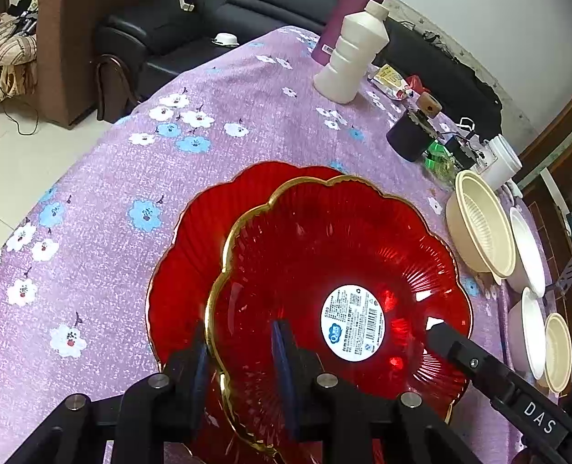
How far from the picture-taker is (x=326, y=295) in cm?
14.8

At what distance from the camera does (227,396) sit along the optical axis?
0.091m

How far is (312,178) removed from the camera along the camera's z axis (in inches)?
5.78

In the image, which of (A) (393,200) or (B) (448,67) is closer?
(A) (393,200)

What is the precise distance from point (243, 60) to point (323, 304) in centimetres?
31.3

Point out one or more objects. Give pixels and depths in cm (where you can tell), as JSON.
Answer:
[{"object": "red glass plate", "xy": [324, 252]}, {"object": "purple flask", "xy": [342, 5]}, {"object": "purple flowered tablecloth", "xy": [96, 229], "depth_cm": 13.8}, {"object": "dark cup", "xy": [406, 138], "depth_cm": 33.5}, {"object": "white bottle", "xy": [352, 56], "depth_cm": 29.6}]

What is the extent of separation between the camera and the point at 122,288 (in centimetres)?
13.0

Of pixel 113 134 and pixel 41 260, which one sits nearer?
pixel 41 260

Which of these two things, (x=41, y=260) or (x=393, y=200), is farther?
(x=393, y=200)

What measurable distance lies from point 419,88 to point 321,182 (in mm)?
1106

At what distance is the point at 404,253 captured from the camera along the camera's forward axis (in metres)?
0.167

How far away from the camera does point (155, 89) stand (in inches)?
35.91

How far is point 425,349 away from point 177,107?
26.2cm

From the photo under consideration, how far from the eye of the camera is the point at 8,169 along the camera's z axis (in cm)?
75.9

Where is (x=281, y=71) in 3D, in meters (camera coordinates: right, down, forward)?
(0.001, -0.214, 0.331)

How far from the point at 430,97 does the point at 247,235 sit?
1.105 ft

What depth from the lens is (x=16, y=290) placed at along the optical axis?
99mm

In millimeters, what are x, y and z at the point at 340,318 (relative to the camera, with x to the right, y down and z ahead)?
(30, 46, 146)
